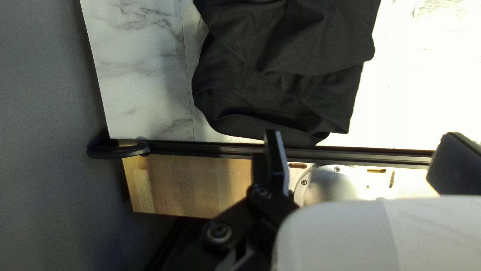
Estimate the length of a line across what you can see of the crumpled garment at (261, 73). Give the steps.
Physical size ≈ 21.5 cm
Edges: (194, 73), (360, 73)
Apparent size = 360 − 194 = 166 px
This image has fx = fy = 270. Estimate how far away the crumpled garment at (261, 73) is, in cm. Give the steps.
Distance = focal length × physical size / apparent size = 270 × 21.5 / 166 = 35.0 cm
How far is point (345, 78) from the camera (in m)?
0.349
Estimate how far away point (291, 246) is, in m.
0.068
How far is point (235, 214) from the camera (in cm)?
9.9
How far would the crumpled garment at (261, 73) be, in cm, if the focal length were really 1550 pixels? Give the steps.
Distance = focal length × physical size / apparent size = 1550 × 21.5 / 166 = 200.8 cm
